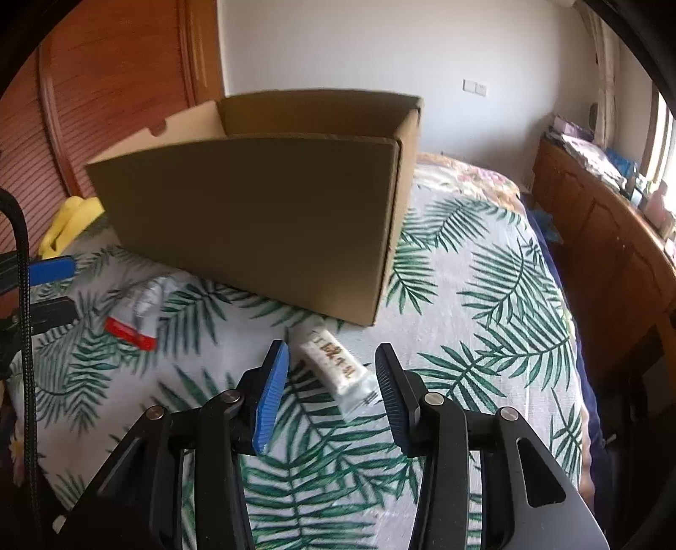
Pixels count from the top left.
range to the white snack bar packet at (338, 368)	14 centimeters.
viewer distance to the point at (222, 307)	19 centimeters.
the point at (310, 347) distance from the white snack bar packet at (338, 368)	2 centimeters.
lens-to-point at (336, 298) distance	16 centimeters.
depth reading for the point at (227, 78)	156 centimeters.
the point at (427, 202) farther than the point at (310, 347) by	14 centimeters.
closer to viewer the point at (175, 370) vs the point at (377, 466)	The point at (377, 466).
